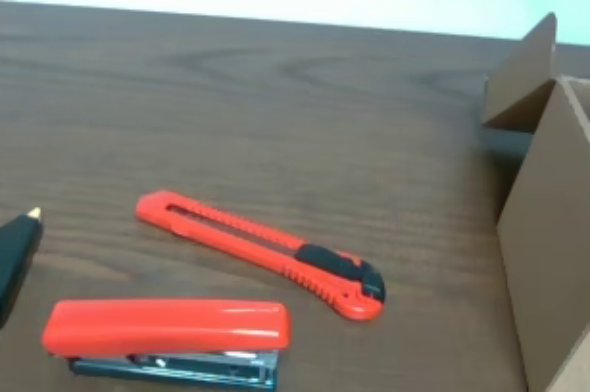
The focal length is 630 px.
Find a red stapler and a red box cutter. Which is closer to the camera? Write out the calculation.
Red stapler: pixel (164, 339), depth ≈ 25.6 cm
Red box cutter: pixel (335, 275), depth ≈ 31.9 cm
Comparison: 25.6 < 31.9
Closer: red stapler
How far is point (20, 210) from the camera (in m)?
0.358
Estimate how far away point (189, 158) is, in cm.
40.8
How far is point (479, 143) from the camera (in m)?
0.449
